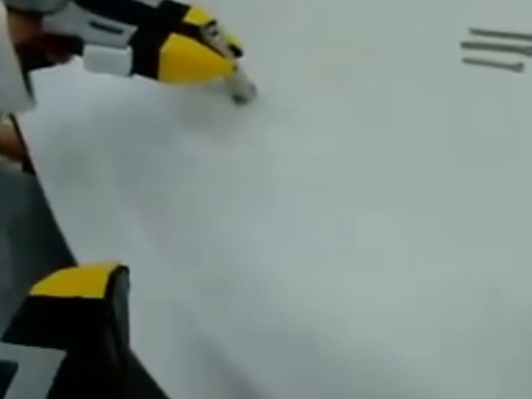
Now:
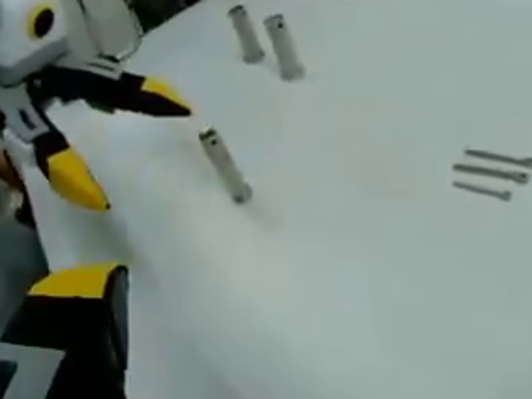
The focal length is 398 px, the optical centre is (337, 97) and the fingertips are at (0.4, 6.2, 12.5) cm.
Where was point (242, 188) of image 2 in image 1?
[246, 88]
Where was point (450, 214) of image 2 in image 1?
[462, 90]
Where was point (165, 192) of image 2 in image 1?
[168, 106]
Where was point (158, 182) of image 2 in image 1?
[160, 99]
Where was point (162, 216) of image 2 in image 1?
[165, 131]
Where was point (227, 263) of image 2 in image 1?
[235, 164]
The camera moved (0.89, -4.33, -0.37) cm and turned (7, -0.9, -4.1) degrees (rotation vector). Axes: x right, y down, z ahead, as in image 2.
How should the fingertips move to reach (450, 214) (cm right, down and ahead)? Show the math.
Match in image 1: (462, 90)
Lens distortion: too large to triangulate
Depth by eye ≈ 23.1 cm
Right of the camera ≈ 7.0 cm
Down from the camera ≈ 7.2 cm
From the fingertips = (right, down, depth) - fingertips = (7.0, 7.2, 23.1) - (0.4, 6.2, 12.5) = (6.6, 1.0, 10.6) cm
Would closing now pinch that exact spot? no
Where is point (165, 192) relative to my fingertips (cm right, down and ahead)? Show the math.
Match in image 1: (168, 106)
Lens distortion: too large to triangulate
Depth by eye ≈ 30.0 cm
Right of the camera ≈ -14.2 cm
Down from the camera ≈ 7.8 cm
From the fingertips = (right, down, depth) - fingertips = (-14.2, 7.8, 30.0) - (0.4, 6.2, 12.5) = (-14.6, 1.6, 17.5) cm
Would closing now pinch that exact spot? no
